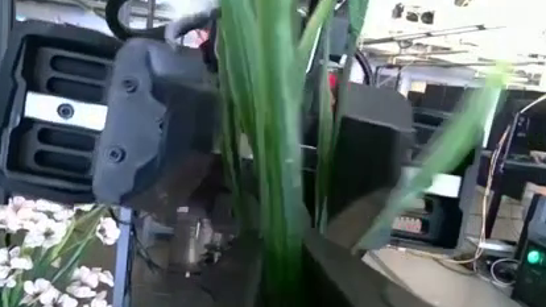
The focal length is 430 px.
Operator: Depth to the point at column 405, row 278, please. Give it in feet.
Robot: 11.5 ft
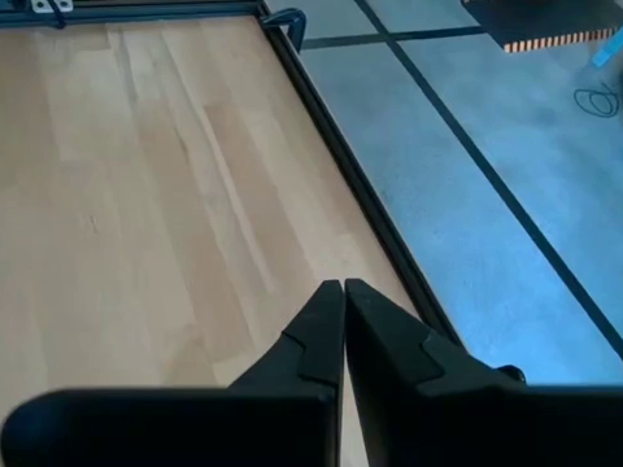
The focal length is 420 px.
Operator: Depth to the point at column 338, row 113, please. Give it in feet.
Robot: 6.2 ft
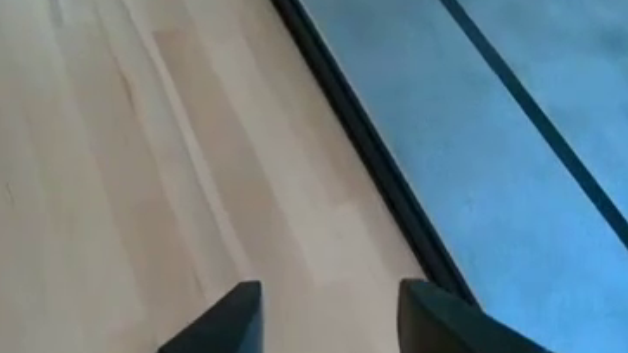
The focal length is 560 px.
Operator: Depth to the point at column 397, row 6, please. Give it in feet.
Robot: 6.9 ft
